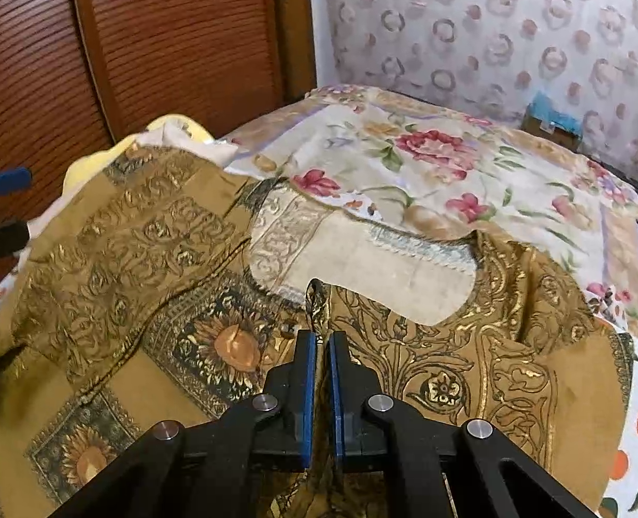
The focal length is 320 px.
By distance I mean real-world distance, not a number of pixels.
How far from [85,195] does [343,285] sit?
22.2cm

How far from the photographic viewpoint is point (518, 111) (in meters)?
1.373

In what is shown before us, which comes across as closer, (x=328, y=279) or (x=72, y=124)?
(x=328, y=279)

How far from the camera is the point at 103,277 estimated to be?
19.1 centimetres

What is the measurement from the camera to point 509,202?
0.644 m

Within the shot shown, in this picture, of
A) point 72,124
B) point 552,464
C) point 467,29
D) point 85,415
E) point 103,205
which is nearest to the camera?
point 552,464

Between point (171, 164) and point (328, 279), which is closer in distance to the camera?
point (328, 279)

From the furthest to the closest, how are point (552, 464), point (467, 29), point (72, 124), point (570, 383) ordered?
point (467, 29) > point (72, 124) > point (570, 383) > point (552, 464)

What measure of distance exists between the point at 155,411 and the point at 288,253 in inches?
4.90

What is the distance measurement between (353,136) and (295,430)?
950 mm

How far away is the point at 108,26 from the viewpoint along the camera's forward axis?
0.505 metres

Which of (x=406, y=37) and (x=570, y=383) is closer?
(x=570, y=383)

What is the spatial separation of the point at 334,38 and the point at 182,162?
2.004m

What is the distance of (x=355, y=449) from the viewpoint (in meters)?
0.062

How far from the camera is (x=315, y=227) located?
0.217 meters

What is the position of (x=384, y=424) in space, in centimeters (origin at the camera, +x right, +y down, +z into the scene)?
(1.5, 3.9, 6.7)

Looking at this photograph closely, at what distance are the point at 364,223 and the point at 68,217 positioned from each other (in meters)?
0.236

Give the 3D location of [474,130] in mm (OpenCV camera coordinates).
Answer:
(528, -436, 932)

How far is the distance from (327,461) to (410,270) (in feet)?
0.394

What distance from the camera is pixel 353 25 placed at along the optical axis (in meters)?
1.585

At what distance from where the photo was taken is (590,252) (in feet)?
1.693

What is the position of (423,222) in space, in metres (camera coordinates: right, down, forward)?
(0.202, -0.070, 0.591)

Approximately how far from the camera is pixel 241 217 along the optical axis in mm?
230
